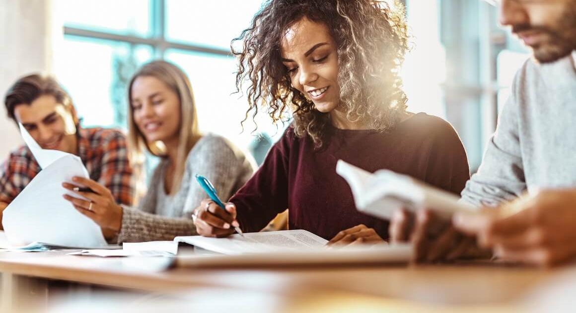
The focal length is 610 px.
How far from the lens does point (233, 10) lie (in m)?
4.44

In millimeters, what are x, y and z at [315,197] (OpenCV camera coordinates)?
(71, 107, 1575)

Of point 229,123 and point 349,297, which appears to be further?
point 229,123

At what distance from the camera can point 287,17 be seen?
150cm

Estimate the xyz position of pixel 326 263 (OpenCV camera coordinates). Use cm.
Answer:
(5, 13, 73)

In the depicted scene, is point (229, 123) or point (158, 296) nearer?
point (158, 296)

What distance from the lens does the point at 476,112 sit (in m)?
6.24

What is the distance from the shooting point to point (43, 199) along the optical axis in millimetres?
1416

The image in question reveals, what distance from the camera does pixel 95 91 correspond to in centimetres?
379

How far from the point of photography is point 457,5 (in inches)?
247

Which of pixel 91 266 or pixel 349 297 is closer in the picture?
pixel 349 297

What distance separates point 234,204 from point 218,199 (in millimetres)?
132

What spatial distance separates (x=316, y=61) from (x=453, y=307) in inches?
41.4

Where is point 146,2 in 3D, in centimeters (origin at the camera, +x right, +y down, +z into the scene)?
(-96, -104, 412)

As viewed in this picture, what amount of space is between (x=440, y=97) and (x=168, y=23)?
2.80 m

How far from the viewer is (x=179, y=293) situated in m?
0.71

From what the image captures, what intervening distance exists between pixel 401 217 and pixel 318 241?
1.65 feet

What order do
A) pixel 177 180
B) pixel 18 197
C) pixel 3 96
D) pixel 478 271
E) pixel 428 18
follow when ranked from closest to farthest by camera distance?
1. pixel 478 271
2. pixel 18 197
3. pixel 177 180
4. pixel 3 96
5. pixel 428 18

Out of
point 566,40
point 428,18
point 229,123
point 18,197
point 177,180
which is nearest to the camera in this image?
point 566,40

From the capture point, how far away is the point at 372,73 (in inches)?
58.5

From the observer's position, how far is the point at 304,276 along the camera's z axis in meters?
0.67

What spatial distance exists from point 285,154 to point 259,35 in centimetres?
33

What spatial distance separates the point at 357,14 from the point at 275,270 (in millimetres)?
927
